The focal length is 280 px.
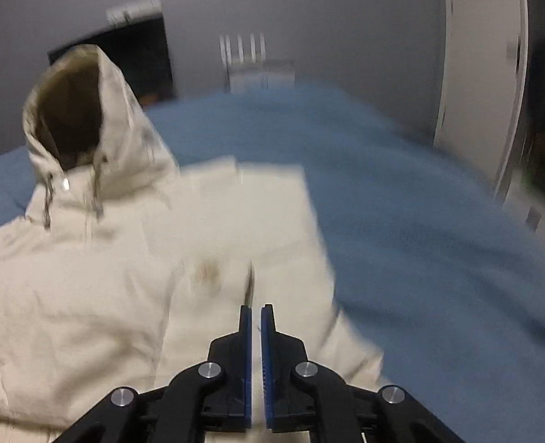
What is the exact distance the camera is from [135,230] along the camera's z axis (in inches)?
10.26

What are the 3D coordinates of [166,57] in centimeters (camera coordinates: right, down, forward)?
(-57.4, -93.7, 131.3)

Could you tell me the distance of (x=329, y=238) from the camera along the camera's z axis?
290 millimetres

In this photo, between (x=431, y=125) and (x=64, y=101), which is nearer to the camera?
(x=64, y=101)

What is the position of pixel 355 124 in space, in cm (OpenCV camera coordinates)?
(14.9, -17.4, 46.9)

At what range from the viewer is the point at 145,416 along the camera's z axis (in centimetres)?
5.9

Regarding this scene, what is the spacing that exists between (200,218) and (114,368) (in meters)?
0.159

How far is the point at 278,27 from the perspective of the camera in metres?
1.374

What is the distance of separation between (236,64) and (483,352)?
1.603 metres

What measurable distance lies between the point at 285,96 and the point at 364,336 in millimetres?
606

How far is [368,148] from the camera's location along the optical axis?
39.8 cm

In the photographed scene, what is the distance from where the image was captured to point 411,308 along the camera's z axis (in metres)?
0.210

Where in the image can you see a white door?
(481, 63)

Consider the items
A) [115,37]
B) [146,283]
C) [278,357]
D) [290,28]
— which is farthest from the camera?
[290,28]

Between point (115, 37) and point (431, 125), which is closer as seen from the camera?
point (115, 37)

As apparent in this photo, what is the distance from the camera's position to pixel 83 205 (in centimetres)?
31.1

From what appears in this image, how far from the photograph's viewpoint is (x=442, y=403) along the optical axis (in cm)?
14.5

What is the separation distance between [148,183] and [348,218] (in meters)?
0.248
